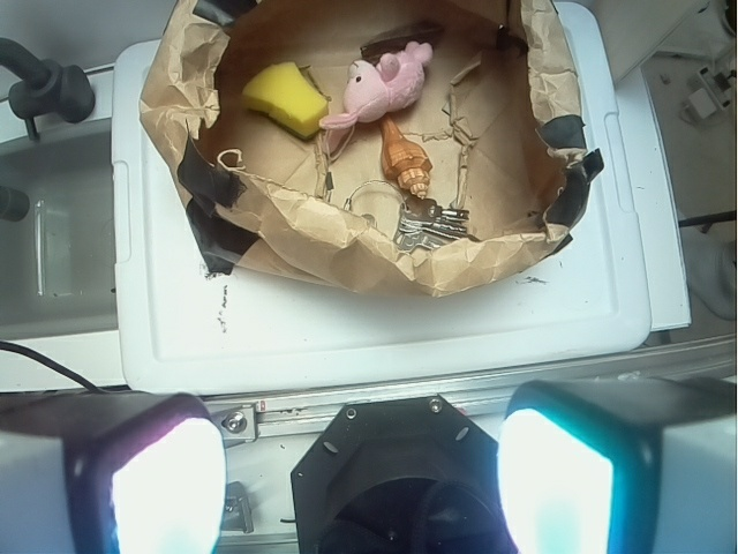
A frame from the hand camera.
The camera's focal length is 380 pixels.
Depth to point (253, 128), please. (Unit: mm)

I'd estimate 300 millimeters.

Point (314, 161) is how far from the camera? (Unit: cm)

29.8 centimeters, roughly.

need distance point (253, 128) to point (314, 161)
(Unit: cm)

Estimated: 5.6 centimeters.

